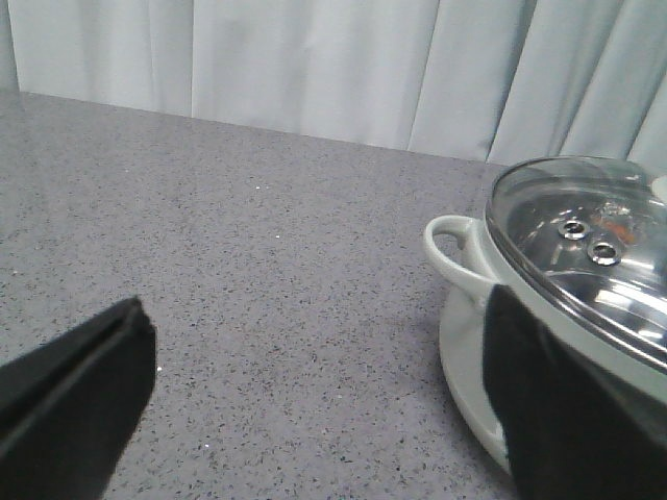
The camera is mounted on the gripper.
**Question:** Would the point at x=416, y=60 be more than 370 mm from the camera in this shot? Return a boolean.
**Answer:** true

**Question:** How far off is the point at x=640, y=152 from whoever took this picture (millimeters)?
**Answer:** 725 mm

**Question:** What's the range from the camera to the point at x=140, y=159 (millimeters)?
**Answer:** 617 mm

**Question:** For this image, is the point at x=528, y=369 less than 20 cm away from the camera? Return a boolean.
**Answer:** true

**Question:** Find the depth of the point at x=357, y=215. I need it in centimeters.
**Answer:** 57.2 cm

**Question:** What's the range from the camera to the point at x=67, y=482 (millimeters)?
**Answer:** 75 mm

